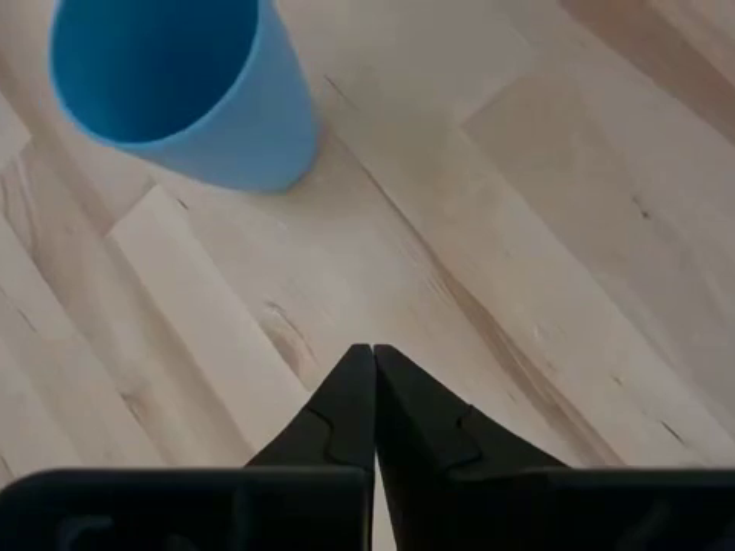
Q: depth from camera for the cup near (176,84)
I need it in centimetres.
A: 21.5
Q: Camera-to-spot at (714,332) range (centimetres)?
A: 22.0
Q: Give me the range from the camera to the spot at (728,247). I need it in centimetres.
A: 21.9
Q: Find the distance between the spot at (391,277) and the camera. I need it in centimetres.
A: 24.4
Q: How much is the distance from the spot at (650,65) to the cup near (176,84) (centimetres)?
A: 20.7
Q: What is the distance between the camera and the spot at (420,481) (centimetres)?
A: 7.1
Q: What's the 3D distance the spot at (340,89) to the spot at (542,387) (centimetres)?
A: 17.2
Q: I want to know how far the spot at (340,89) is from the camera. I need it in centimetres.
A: 24.9
